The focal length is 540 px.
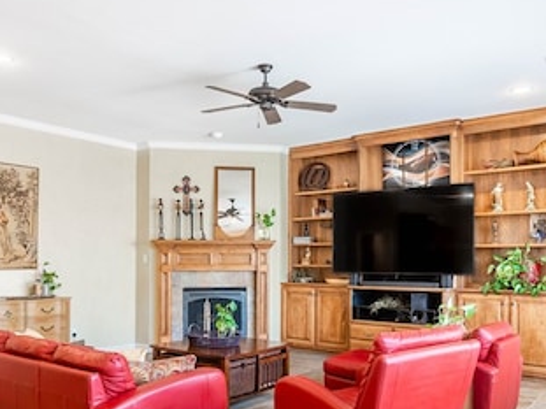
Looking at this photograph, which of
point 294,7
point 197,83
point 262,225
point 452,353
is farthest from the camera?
point 262,225

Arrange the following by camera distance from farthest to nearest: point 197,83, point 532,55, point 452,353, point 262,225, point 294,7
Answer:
point 262,225 → point 197,83 → point 532,55 → point 294,7 → point 452,353

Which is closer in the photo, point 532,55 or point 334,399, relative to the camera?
point 334,399

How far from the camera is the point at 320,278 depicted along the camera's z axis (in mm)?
7546

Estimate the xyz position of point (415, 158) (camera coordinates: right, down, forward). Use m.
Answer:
(1.76, -0.54, 6.64)

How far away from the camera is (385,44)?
4.16 m

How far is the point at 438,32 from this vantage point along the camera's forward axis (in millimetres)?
3923

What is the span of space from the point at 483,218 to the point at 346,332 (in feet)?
7.28

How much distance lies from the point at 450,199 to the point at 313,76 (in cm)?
218

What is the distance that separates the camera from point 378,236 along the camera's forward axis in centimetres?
641

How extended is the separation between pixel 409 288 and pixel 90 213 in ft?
13.6

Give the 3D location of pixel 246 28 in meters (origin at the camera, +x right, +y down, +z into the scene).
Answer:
(-0.17, -1.21, 3.92)

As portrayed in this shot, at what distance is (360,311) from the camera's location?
6.54m

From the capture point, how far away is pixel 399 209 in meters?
6.28

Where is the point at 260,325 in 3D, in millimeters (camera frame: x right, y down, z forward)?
(-160, 1680, 7248)

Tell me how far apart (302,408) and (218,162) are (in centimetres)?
509

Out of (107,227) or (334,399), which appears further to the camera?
(107,227)

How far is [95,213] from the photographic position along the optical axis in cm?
712

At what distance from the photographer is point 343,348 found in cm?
678

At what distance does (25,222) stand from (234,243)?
2.53 meters

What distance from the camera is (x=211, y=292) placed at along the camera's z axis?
23.9 feet

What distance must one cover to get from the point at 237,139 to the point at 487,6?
4.28 metres

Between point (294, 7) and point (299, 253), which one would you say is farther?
point (299, 253)
